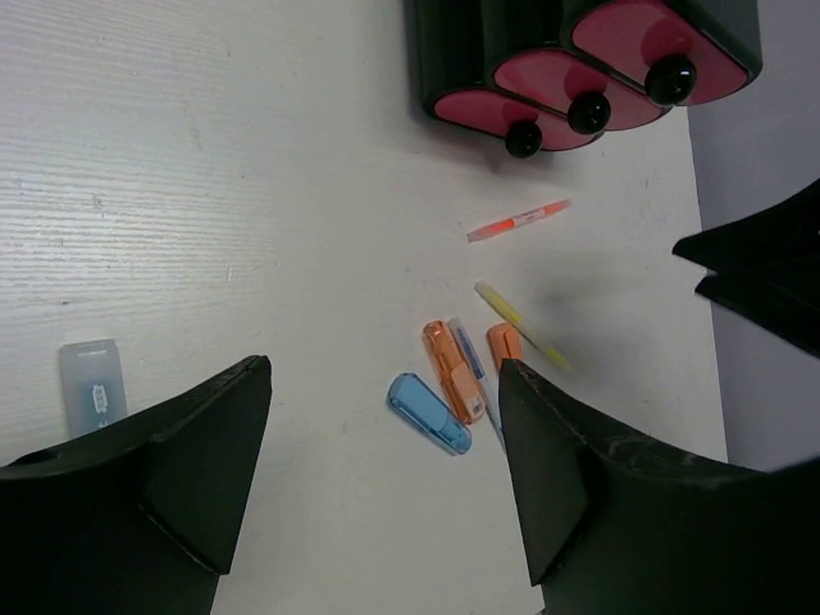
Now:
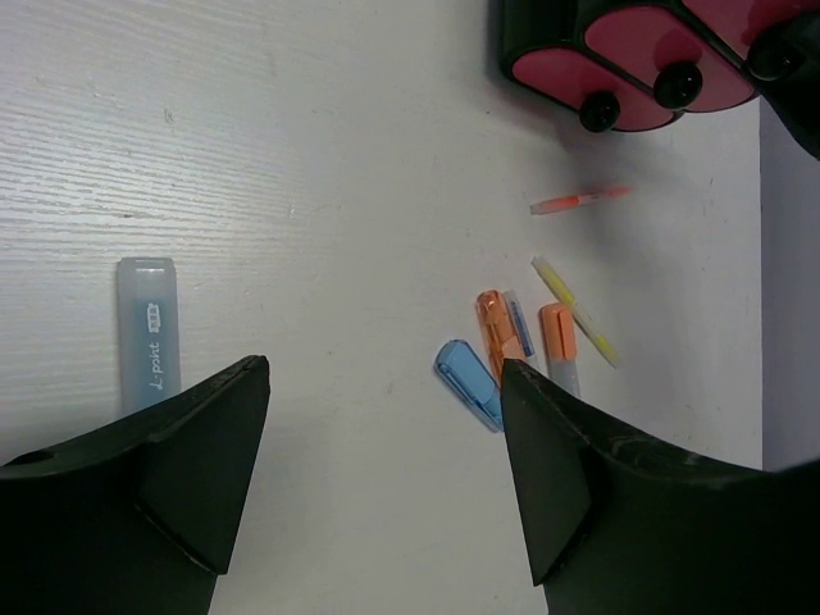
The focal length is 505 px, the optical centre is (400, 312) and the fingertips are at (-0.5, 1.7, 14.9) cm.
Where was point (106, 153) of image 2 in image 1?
[39, 246]
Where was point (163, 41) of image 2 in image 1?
[86, 132]
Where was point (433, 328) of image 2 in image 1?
[382, 365]
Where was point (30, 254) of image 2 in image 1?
out of view
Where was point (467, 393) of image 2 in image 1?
[421, 423]
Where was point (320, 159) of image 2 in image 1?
[254, 221]
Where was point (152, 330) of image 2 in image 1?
[100, 410]
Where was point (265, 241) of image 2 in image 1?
[206, 307]
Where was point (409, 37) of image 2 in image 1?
[331, 92]
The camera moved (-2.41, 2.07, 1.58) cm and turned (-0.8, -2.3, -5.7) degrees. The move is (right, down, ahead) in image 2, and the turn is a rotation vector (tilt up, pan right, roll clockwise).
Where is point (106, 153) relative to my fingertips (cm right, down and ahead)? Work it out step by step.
Match in image 1: (39, 246)
Lens distortion: small
Without the rotation = (39, 246) rotated by (0.8, 2.3, 5.7) degrees = (76, 207)
Parallax in y = 207 - 153 = 54 px
Pixels from centre = 207 - 312 = -105 px
Depth = (focal length × move down - pixels from centre × move ahead) / parallax = (505 × 2.07 - (-105) × 1.58) / 54 = (1045.35 - (-165.9)) / 54 = 1211.25 / 54 = 22.4 cm
Right of the camera ≈ -13.2 cm
Down from the camera ≈ -7.1 cm
Offset = (right, down, depth) - fingertips = (-13.2, -7.1, 22.4) - (-0.5, 1.7, 14.9) = (-12.7, -8.8, 7.5) cm
Is that point where the fingertips would close? no
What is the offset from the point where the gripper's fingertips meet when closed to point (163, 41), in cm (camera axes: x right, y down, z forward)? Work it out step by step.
Match in image 1: (86, 132)
Lens distortion: small
Without the rotation = (86, 132) rotated by (0.8, 2.3, 5.7) degrees = (131, 99)
Parallax in y = 99 - 41 = 58 px
Pixels from centre = 99 - 312 = -213 px
Depth = (focal length × move down - pixels from centre × move ahead) / parallax = (505 × 2.07 - (-213) × 1.58) / 58 = (1045.35 - (-336.54)) / 58 = 1381.89 / 58 = 23.8 cm
Right of the camera ≈ -11.3 cm
Down from the camera ≈ -13.0 cm
Offset = (right, down, depth) - fingertips = (-11.3, -13.0, 23.8) - (-0.5, 1.7, 14.9) = (-10.8, -14.7, 8.9) cm
Is that point where the fingertips would close? no
